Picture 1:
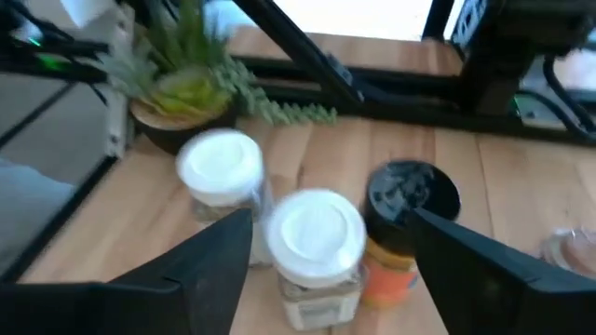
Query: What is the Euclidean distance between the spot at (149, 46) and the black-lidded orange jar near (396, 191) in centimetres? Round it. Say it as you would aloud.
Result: twenty-four centimetres
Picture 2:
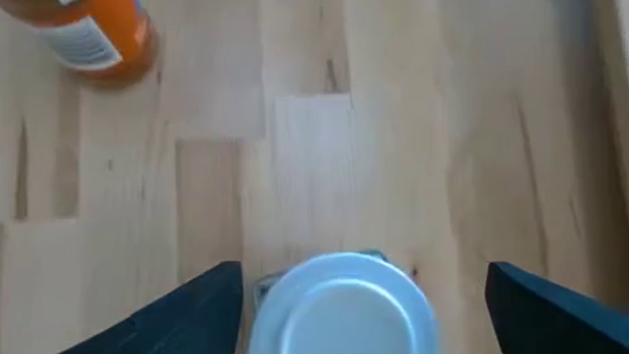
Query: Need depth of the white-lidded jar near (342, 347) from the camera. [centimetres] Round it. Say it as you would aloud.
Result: nine centimetres
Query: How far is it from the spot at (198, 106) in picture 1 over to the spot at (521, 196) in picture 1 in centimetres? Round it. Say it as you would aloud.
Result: twenty-nine centimetres
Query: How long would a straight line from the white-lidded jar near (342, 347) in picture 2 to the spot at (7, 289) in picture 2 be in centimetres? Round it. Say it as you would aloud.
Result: seventeen centimetres
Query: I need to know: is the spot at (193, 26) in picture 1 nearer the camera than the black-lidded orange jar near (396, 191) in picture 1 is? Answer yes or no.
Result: no
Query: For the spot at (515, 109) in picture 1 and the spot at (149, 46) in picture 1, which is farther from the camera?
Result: the spot at (515, 109) in picture 1
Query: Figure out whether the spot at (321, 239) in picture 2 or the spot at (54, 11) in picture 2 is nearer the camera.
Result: the spot at (54, 11) in picture 2
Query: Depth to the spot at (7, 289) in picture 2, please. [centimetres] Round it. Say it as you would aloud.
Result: nineteen centimetres
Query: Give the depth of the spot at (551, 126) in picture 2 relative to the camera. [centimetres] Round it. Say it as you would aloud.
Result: twenty-three centimetres
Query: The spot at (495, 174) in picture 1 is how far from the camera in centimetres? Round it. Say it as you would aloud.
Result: twenty-eight centimetres
